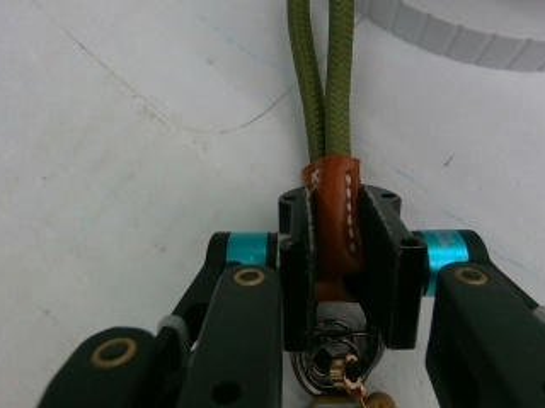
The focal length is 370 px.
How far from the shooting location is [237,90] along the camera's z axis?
5.02 inches

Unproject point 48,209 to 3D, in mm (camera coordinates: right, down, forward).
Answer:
(-75, 2, 128)

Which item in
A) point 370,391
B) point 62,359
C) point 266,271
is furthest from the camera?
point 62,359

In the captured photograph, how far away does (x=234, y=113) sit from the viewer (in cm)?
12.6

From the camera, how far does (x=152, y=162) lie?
0.415 feet

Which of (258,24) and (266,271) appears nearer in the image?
(266,271)

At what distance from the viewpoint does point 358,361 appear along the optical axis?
86mm

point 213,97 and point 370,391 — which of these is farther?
point 213,97

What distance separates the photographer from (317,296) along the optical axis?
0.294 ft

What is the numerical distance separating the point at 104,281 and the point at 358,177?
0.09 meters

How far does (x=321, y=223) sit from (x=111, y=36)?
10.9 centimetres

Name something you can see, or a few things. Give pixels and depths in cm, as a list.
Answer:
- tan-brown leather sleeve (334,223): 8.7 cm

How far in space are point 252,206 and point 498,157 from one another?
0.08 metres

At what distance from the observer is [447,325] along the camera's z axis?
0.07 m

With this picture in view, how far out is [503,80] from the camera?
0.12 meters

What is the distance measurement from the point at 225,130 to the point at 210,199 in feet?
0.08

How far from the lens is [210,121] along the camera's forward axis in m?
0.13

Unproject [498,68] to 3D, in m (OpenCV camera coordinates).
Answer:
(0.074, -0.045, 0.116)
